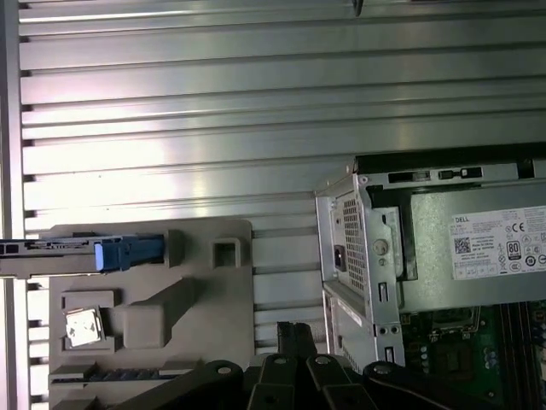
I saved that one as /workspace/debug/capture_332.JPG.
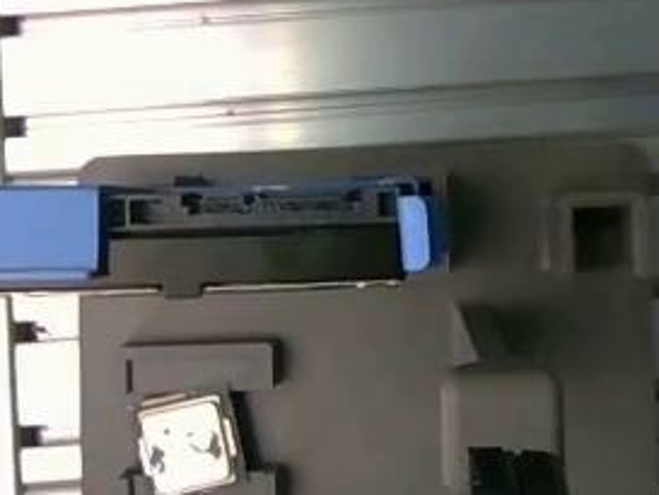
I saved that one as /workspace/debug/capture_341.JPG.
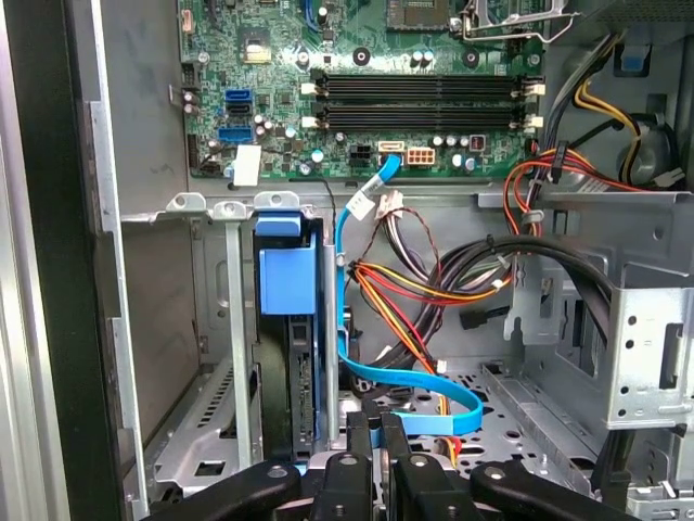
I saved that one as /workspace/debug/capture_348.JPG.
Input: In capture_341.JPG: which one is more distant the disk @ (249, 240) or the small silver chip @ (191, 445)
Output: The small silver chip.
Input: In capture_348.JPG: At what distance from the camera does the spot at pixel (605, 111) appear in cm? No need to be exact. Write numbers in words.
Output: Twenty-five centimetres.
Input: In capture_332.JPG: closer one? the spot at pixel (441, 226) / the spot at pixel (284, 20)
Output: The spot at pixel (441, 226).
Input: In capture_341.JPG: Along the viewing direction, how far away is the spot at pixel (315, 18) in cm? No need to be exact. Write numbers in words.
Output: Thirty-seven centimetres.
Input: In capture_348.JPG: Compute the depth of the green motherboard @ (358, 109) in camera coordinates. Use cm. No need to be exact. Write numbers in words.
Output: Twenty-nine centimetres.
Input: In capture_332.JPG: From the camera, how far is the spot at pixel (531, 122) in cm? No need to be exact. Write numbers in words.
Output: Thirty-nine centimetres.
